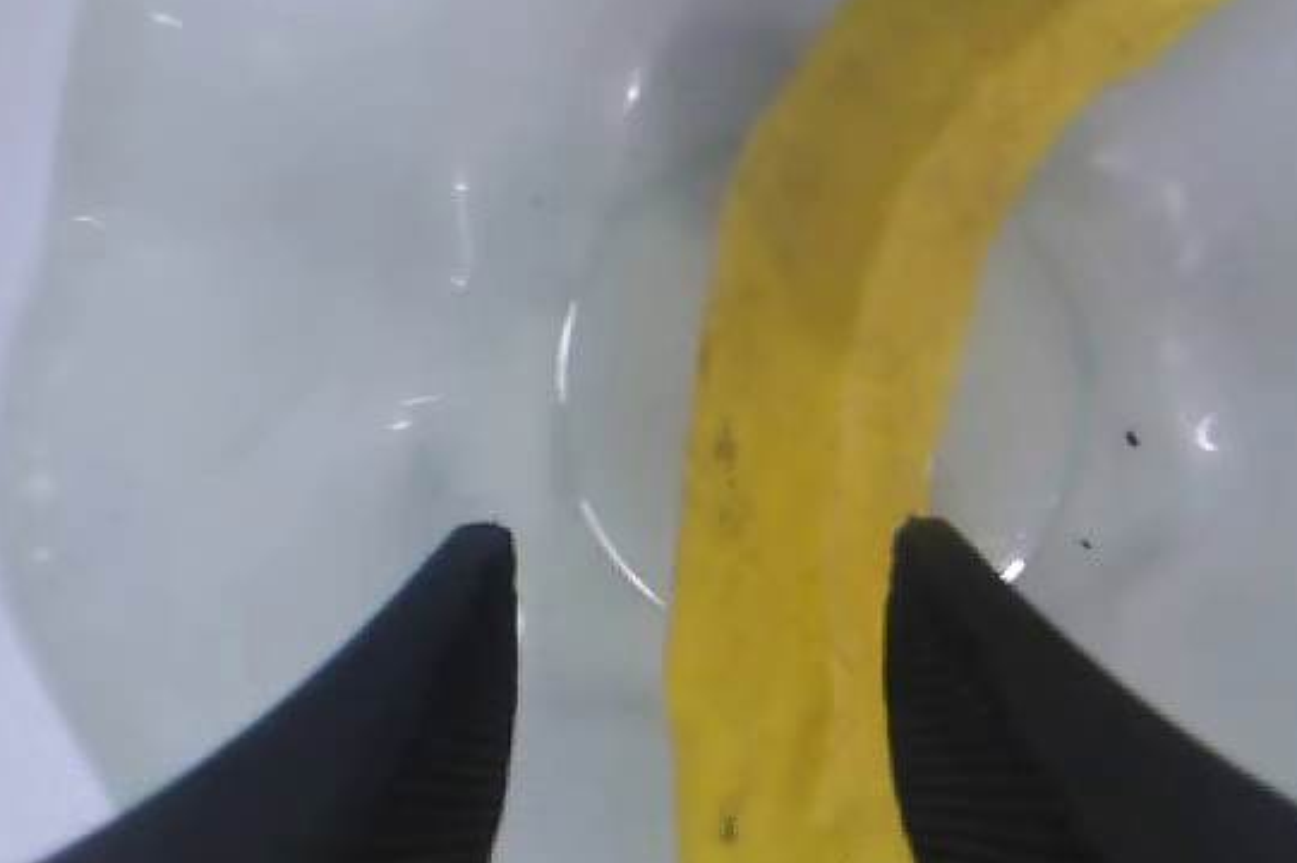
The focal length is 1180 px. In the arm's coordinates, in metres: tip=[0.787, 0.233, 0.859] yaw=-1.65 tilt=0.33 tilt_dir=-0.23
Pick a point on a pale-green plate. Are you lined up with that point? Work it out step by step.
Pale-green plate: at (276, 240)
Where the gripper would land: (684, 511)
Gap right in the picture ~ -0.057 m
Gap up in the picture ~ 0.037 m
Picture right, in the arm's axes = (cos(yaw), sin(yaw)) = (cos(-1.65), sin(-1.65)) = (-0.079, -0.997)
Picture up, in the arm's axes = (-sin(yaw), cos(yaw)) = (0.997, -0.079)
Move = gap right * picture right + gap up * picture up = -0.057 * (-0.079, -0.997) + 0.037 * (0.997, -0.079) = (0.041, 0.054) m
Goal = tip + move = (0.787, 0.233) + (0.041, 0.054) = (0.828, 0.287) m
Length of the move = sqrt(0.041**2 + 0.054**2) = 0.068 m
Lined up (within 0.02 m)? 0.068 >= 0.02, so no
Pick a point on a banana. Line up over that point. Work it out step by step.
Banana: at (873, 312)
Where the gripper would land: (684, 511)
Gap right in the picture ~ 0.025 m
Gap up in the picture ~ 0.028 m
Picture right, in the arm's axes = (cos(yaw), sin(yaw)) = (cos(-1.65), sin(-1.65)) = (-0.079, -0.997)
Picture up, in the arm's axes = (-sin(yaw), cos(yaw)) = (0.997, -0.079)
Move = gap right * picture right + gap up * picture up = 0.025 * (-0.079, -0.997) + 0.028 * (0.997, -0.079) = (0.026, -0.027) m
Goal = tip + move = (0.787, 0.233) + (0.026, -0.027) = (0.813, 0.206) m
Length of the move = sqrt(0.026**2 + (-0.027)**2) = 0.037 m
Lined up before the move (within 0.02 m)? 0.037 >= 0.02, so no
